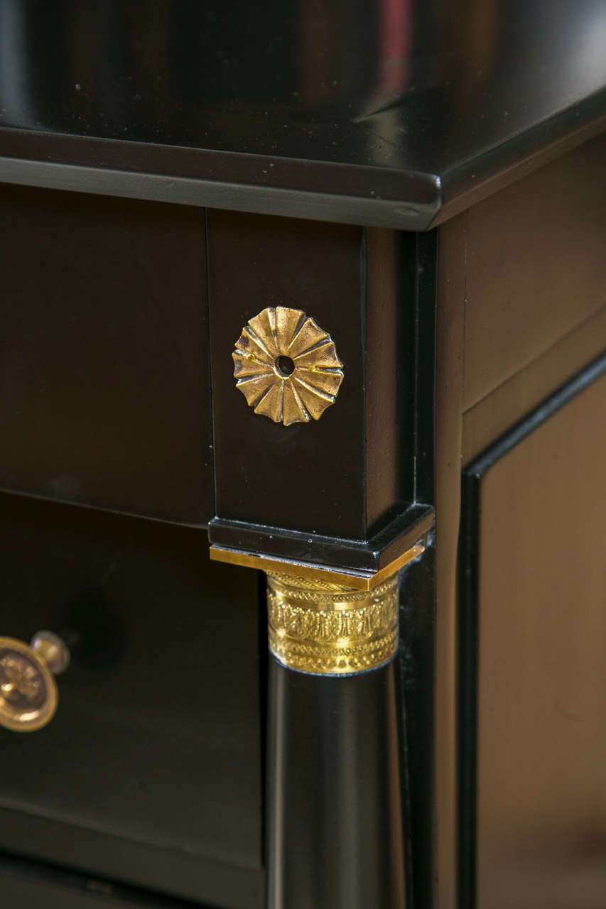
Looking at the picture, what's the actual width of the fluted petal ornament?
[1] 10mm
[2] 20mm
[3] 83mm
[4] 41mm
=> [4]
